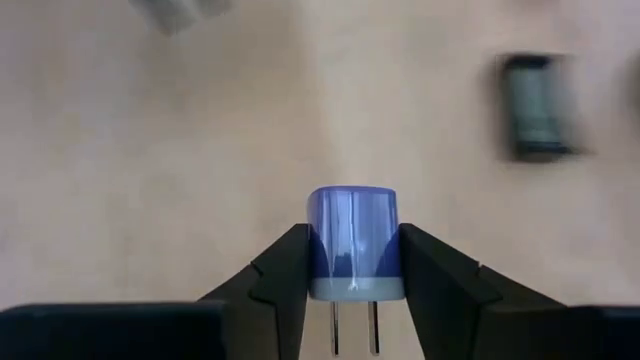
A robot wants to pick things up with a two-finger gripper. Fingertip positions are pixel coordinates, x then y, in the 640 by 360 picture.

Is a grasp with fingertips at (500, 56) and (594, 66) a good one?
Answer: No

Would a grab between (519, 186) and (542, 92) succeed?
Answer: No

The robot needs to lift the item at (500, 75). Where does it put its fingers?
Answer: [[523, 51], [526, 183]]

